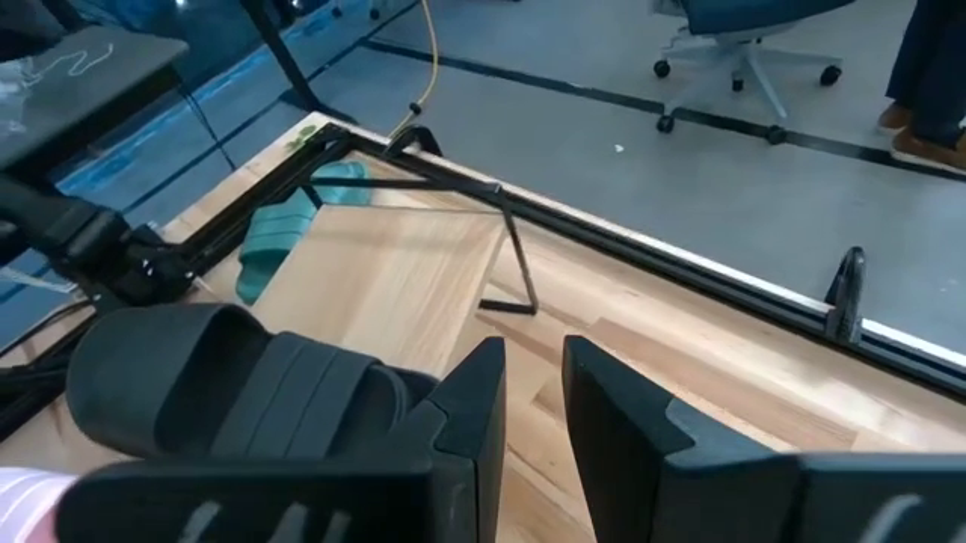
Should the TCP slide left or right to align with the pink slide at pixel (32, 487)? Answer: left
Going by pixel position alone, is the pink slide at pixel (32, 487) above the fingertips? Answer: no
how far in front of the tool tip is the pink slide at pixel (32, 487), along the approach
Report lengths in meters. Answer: around 0.094 m
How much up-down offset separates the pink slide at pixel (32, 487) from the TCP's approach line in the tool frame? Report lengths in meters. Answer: down: 0.129 m
